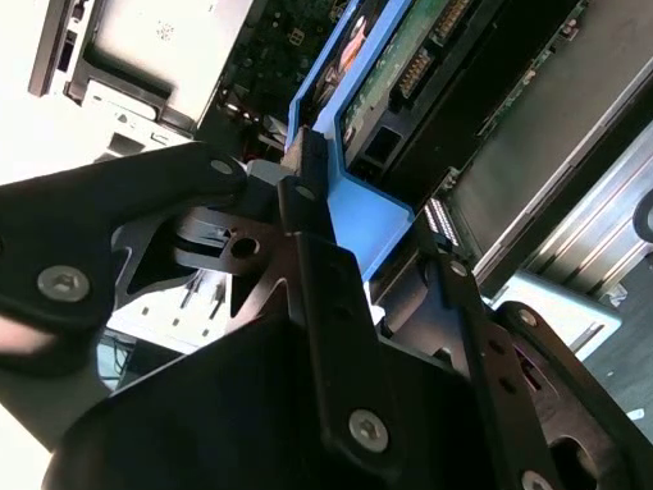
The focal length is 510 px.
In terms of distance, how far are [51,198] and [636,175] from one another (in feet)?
1.97

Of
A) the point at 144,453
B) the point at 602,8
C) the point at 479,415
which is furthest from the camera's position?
the point at 602,8

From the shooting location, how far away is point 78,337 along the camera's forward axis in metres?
0.07

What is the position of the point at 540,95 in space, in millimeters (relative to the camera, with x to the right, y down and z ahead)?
(187, -130, 436)

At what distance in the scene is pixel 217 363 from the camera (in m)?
0.07

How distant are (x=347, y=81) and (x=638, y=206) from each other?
52.4 cm

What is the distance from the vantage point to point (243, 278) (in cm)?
11.0

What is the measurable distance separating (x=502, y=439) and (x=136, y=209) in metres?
0.07

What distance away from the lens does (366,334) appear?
82 mm

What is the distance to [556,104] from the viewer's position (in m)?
0.40

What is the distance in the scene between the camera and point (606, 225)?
577 millimetres

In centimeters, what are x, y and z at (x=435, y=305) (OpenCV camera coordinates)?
(2.4, 1.3, 11.4)

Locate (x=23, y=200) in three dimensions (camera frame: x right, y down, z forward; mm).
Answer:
(-46, -7, 76)

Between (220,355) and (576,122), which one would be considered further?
(576,122)

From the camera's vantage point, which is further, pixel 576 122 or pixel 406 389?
pixel 576 122

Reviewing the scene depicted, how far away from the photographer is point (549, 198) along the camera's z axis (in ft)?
1.17

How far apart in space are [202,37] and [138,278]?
245 mm

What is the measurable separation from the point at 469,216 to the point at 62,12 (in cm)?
34.6

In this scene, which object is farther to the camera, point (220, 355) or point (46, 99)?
point (46, 99)

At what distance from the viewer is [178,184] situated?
9.6 centimetres

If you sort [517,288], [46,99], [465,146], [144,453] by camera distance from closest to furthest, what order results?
[144,453], [465,146], [46,99], [517,288]

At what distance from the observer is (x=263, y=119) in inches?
15.25

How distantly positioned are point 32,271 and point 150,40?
274 millimetres
